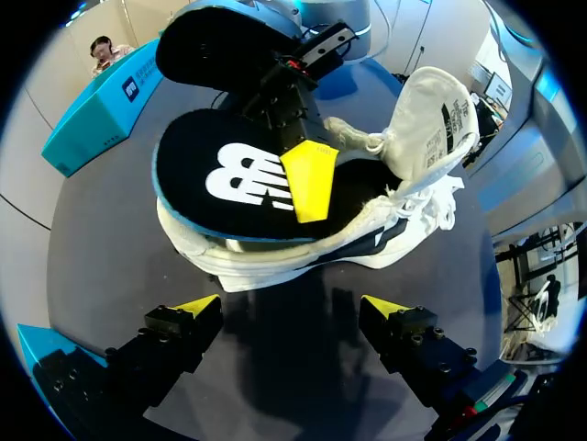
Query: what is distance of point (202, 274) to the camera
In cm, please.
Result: 18.4
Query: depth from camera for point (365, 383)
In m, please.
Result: 0.144
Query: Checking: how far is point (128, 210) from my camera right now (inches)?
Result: 8.2
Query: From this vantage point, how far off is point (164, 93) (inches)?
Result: 12.4
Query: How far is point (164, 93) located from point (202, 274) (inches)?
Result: 17.8
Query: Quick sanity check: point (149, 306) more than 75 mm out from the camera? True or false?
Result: True
